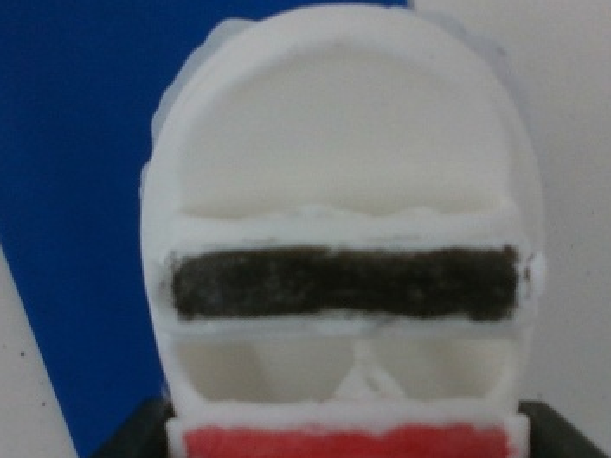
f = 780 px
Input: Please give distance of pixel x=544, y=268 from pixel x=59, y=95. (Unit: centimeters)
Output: ~11.7 cm
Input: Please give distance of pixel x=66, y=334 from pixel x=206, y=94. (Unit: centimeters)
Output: ~10.3 cm
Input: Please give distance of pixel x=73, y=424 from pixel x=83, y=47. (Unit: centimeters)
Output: ~8.8 cm
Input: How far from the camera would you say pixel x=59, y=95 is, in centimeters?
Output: ~17.1 cm
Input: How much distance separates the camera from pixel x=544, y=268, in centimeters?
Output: ~18.6 cm
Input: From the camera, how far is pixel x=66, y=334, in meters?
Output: ~0.183 m
